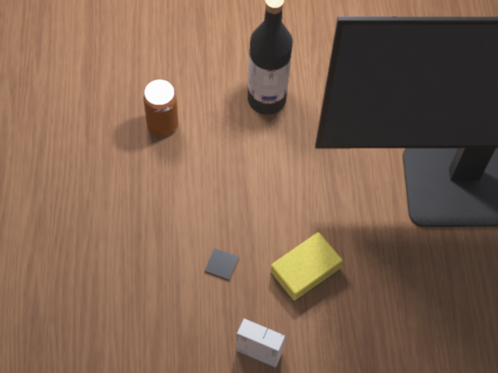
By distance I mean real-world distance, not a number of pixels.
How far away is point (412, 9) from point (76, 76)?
694 mm

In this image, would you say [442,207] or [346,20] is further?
[442,207]

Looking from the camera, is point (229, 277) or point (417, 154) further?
point (417, 154)

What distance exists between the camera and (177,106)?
1.876m

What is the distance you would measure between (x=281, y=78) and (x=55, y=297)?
56.0cm

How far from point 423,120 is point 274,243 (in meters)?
0.356

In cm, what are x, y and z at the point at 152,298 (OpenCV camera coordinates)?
(-16.8, 19.4, 169.4)

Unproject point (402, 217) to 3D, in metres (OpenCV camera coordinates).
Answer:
(0.280, 0.056, 1.779)

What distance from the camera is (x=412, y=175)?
1.808 m

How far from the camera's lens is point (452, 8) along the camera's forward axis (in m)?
2.002

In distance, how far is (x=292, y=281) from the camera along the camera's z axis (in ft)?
5.486

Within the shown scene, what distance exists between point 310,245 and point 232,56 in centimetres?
45.1

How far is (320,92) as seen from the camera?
1898 mm

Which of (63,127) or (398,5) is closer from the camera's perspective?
(63,127)

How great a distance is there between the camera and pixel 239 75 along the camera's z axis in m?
1.912

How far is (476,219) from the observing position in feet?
5.805

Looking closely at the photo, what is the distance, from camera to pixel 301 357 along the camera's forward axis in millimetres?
1652
